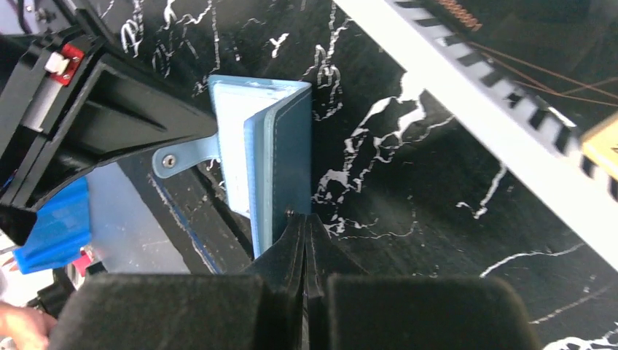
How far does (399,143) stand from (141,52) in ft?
0.771

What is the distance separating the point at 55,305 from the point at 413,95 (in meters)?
0.994

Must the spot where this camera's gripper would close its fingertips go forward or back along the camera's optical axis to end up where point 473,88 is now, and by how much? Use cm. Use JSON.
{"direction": "back", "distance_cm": 6.0}

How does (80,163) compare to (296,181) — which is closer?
(296,181)

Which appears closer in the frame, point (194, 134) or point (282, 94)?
point (282, 94)

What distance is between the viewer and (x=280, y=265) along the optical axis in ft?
0.280

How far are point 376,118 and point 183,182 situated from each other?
0.221 metres

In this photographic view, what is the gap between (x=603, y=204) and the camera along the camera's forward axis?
0.081 meters

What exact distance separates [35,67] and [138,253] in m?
0.383

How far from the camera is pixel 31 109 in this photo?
15.5 cm

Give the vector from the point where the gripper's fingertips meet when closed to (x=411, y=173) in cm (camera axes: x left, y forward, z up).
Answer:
(-5.1, 0.4, 2.1)

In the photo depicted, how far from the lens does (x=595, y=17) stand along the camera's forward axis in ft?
0.288

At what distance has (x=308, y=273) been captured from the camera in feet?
0.264

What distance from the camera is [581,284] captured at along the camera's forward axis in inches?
4.93

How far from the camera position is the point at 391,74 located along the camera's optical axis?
0.143 metres

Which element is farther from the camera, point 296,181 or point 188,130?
point 188,130

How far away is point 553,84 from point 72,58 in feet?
0.661

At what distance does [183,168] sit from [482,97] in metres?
0.193

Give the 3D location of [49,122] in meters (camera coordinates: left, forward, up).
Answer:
(0.134, 0.160, 0.029)

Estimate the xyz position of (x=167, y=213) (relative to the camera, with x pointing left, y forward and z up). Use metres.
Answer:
(0.156, 0.346, -0.038)

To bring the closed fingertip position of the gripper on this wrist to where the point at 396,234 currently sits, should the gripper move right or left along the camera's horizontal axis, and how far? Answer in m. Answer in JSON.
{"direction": "right", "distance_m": 0.049}

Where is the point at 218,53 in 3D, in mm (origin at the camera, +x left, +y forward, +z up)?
(60, 208, 82)

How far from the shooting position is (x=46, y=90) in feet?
0.504

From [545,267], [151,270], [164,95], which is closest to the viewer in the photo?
[545,267]

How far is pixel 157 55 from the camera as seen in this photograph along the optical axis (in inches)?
9.95

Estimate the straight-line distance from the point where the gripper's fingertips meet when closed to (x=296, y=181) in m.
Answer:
0.023

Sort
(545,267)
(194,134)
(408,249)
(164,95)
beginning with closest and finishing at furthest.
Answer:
(545,267)
(408,249)
(164,95)
(194,134)
